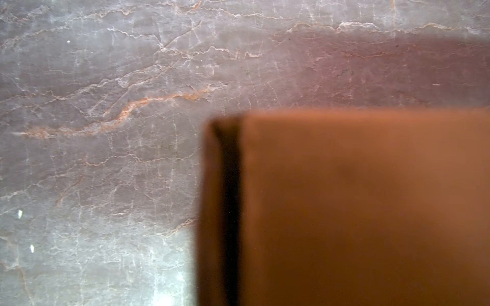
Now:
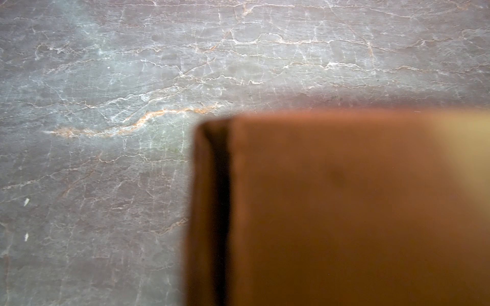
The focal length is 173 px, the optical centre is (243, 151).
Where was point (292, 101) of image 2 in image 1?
[297, 78]
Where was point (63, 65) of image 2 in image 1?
[8, 40]
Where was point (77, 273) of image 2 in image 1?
[93, 277]
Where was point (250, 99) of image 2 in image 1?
[248, 78]
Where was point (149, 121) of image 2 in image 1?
[133, 113]
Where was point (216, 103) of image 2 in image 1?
[208, 86]
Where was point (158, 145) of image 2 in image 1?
[148, 142]
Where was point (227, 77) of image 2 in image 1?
[218, 49]
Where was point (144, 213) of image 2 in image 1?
[147, 217]
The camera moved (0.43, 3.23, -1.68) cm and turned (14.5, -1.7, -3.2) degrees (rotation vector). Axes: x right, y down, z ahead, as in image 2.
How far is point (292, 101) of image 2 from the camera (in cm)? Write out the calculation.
Same point in image 1: (297, 78)
Lens distortion: small
Corrected for the turn = (297, 78) rotated by (-14.5, 1.7, 3.2) degrees = (301, 128)
Parallax in y = 128 - 101 = 27 px
Pixels from centre = 128 - 151 = -23 px
Depth = (focal length · move down - pixels from centre · move ahead) / parallax = (173 · 3.23 - (-23) · (-1.68)) / 27 = (558.79 - 38.64) / 27 = 520.15 / 27 = 19.3 cm
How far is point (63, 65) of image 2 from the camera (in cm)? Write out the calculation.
Same point in image 1: (8, 40)
Lens distortion: small, but non-square pixels can throw off triangulation
Estimated depth ≈ 21.1 cm
